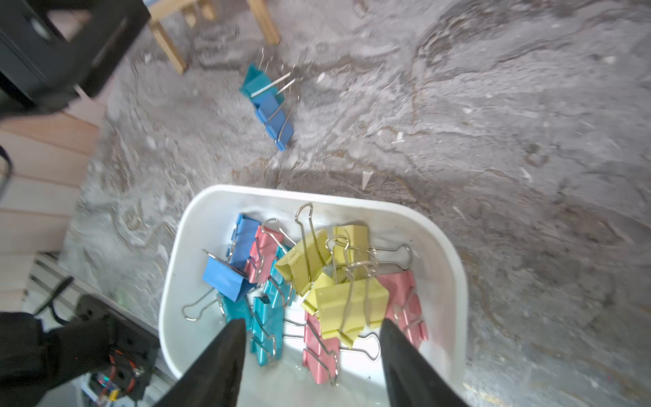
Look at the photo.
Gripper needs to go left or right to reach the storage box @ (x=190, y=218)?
In the photo, the storage box @ (x=190, y=218) is found to the left of the gripper.

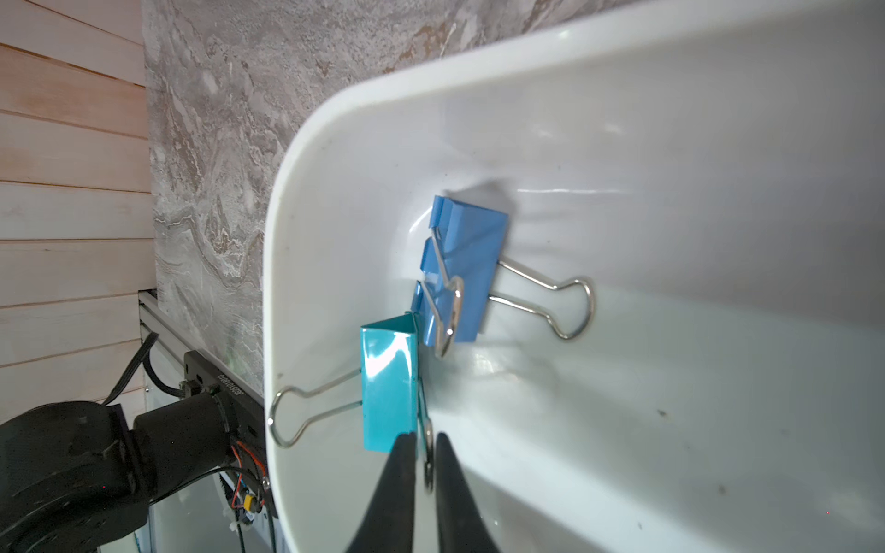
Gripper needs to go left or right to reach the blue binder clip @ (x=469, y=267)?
In the photo, the blue binder clip @ (x=469, y=267) is found to the right of the gripper.

